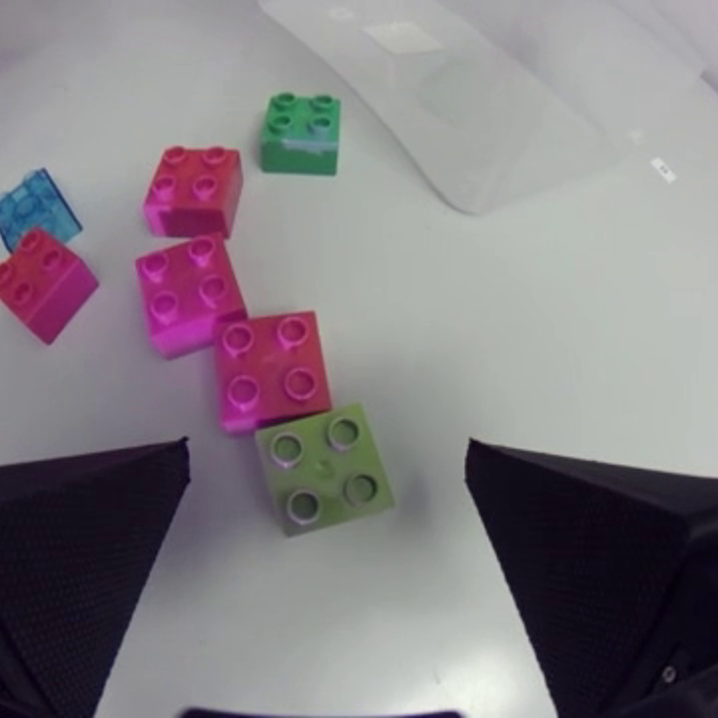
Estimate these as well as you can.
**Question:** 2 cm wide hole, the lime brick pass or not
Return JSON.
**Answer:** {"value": false}

